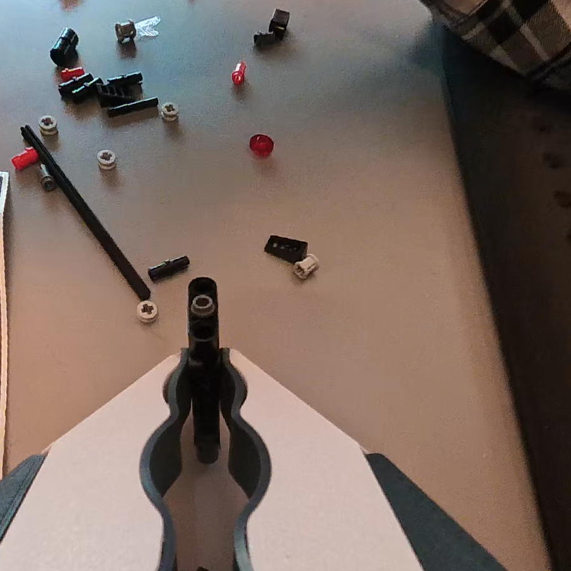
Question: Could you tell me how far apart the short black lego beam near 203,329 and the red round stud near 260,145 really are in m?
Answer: 0.139 metres

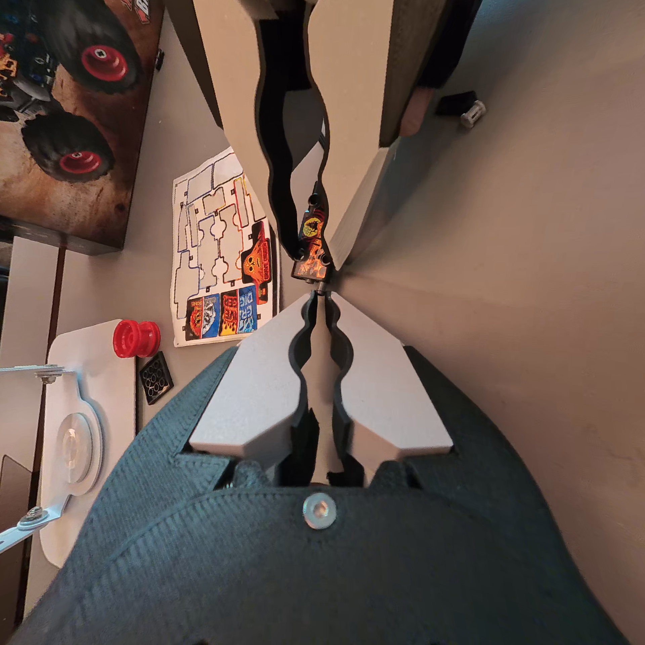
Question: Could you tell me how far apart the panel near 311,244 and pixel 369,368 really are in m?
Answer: 0.088 metres

